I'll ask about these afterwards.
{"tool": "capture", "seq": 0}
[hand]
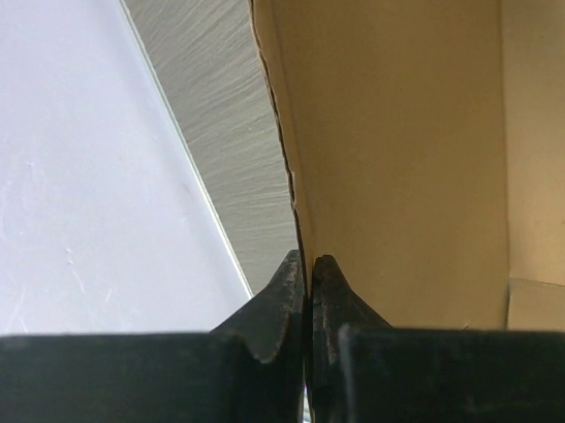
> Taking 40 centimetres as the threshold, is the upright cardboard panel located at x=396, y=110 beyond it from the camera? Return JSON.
{"answer": false}
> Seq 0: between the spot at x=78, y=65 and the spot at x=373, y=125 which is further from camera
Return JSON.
{"answer": "spot at x=78, y=65"}
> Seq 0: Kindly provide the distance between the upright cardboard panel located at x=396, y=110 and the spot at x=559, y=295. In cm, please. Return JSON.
{"answer_cm": 20}
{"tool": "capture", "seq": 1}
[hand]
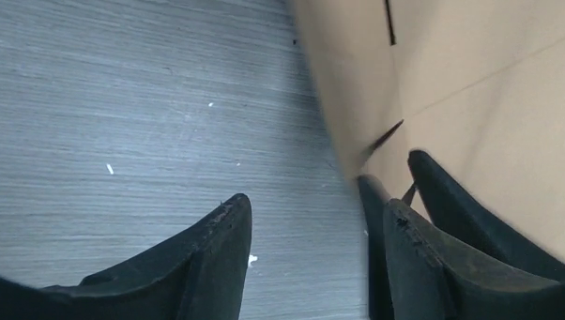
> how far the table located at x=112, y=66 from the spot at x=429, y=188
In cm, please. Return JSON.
{"answer_cm": 17}
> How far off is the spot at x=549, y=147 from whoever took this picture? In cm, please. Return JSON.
{"answer_cm": 35}
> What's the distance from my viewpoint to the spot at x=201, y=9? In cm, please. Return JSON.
{"answer_cm": 22}
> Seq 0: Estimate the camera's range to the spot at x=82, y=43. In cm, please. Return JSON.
{"answer_cm": 63}
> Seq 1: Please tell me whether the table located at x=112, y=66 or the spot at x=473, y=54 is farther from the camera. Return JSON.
{"answer": "spot at x=473, y=54"}
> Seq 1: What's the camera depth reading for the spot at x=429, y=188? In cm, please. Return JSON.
{"answer_cm": 19}
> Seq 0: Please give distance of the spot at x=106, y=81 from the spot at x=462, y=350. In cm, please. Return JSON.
{"answer_cm": 69}
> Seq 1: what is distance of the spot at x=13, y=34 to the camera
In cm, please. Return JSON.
{"answer_cm": 20}
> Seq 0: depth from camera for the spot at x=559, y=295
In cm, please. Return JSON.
{"answer_cm": 28}
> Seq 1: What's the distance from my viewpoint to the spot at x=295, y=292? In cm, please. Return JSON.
{"answer_cm": 35}
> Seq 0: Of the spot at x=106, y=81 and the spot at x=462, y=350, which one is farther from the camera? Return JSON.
{"answer": "spot at x=106, y=81"}
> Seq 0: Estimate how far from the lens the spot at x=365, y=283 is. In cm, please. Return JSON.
{"answer_cm": 18}
